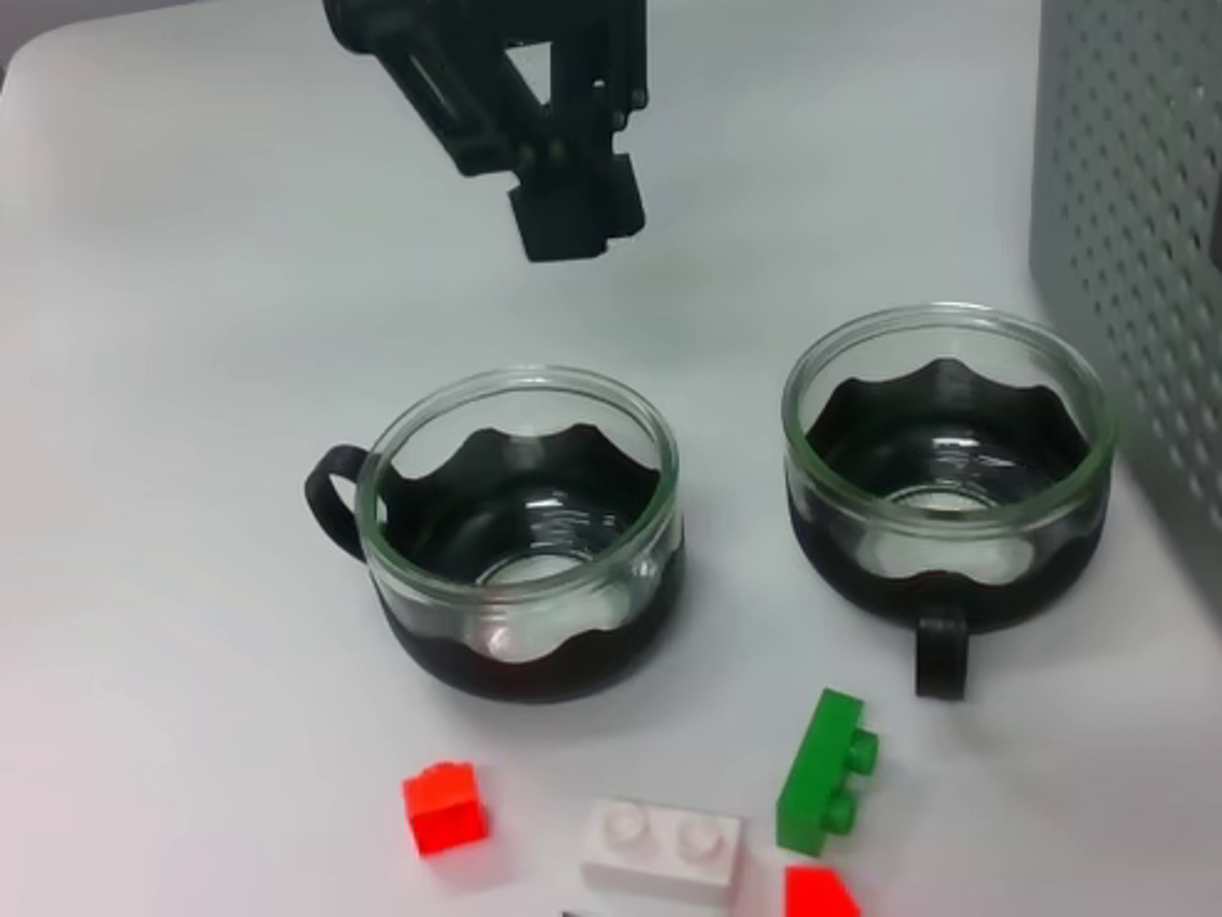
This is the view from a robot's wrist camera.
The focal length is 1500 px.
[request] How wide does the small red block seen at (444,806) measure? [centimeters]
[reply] 1.5cm
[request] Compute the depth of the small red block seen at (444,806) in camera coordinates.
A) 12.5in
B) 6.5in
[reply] A)
